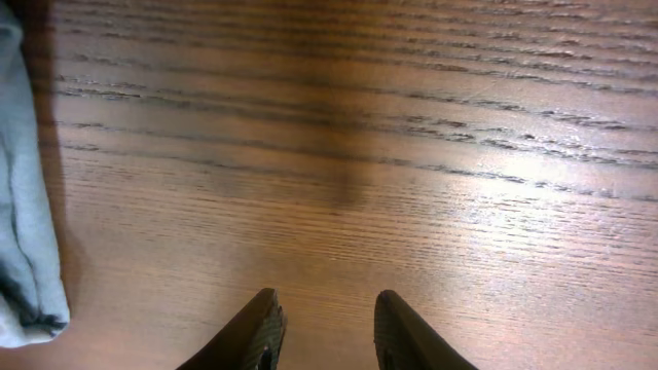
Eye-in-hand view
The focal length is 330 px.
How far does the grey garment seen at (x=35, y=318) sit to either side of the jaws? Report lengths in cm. left 15.3
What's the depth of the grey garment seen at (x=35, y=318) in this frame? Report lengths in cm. 17.4
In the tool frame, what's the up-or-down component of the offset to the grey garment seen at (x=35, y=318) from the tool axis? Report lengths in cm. down 6.5
